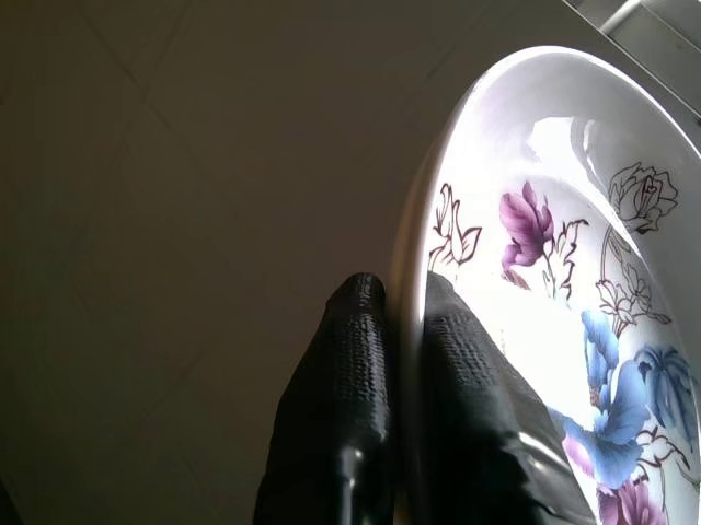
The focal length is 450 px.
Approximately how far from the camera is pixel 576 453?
0.136m

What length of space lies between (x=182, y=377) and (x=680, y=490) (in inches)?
15.05

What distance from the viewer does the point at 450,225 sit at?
120 mm

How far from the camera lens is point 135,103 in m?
0.386

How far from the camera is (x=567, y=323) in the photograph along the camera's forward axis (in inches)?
5.90

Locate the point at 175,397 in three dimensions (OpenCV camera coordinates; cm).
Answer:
(-16.9, 13.6, 42.9)

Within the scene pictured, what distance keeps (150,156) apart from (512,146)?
0.340 meters

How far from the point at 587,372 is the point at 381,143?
0.565 feet

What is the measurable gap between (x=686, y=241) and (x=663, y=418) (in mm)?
72

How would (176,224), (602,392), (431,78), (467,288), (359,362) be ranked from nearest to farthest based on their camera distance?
(359,362) < (467,288) < (602,392) < (431,78) < (176,224)

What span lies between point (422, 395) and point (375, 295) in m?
0.019

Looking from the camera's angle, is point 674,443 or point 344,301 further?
point 674,443

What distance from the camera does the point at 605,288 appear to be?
0.169 m

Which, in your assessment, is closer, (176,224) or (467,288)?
(467,288)

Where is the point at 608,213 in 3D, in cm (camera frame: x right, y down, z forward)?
(10.4, -1.8, 17.8)

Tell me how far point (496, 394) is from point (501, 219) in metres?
0.086

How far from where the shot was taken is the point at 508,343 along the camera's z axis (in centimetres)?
12.9

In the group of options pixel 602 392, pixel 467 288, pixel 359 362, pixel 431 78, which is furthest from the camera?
pixel 431 78

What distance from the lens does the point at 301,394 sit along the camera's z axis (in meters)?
0.063

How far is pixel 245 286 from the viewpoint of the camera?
1.162ft

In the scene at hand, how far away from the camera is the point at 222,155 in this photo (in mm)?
343

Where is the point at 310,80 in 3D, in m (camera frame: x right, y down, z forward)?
(-0.026, -0.116, 0.289)

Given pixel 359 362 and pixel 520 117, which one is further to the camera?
pixel 520 117
